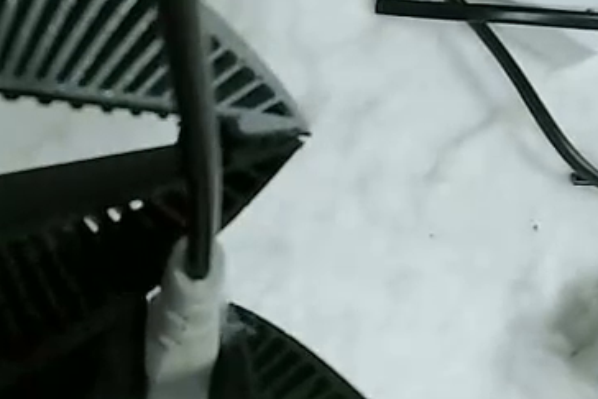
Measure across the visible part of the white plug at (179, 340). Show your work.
True span ≈ 1.2 cm
Edges: (145, 337), (219, 344)
Span in pixels = √((219 - 145)² + (344 - 337)²) = 74 px
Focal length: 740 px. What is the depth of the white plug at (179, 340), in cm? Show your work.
Depth = focal length × true span / span in pixels = 740 × 1.2 / 74 = 12.0 cm
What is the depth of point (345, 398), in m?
0.107
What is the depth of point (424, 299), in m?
0.235
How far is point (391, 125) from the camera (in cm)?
24.0
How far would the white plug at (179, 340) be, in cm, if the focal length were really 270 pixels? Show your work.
Depth = focal length × true span / span in pixels = 270 × 1.2 / 74 = 4.4 cm
